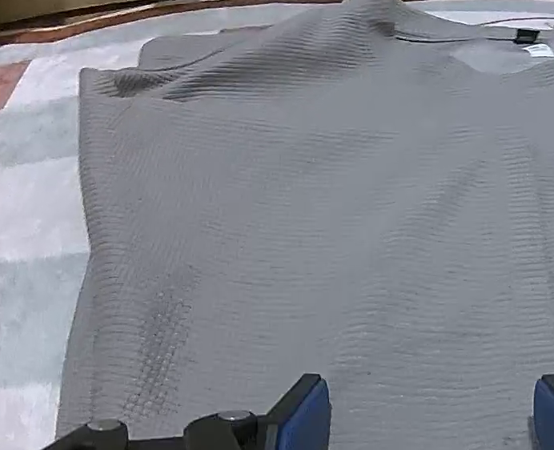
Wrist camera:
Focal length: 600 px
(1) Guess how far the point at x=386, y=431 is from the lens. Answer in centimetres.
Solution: about 15 centimetres
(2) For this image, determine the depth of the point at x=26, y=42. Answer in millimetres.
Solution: about 408 millimetres
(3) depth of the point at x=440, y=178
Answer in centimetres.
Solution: about 23 centimetres
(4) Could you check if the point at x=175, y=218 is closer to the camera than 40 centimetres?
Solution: yes
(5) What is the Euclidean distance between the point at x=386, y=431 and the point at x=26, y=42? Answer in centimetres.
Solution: about 39 centimetres
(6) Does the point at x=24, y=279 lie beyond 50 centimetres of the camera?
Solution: no
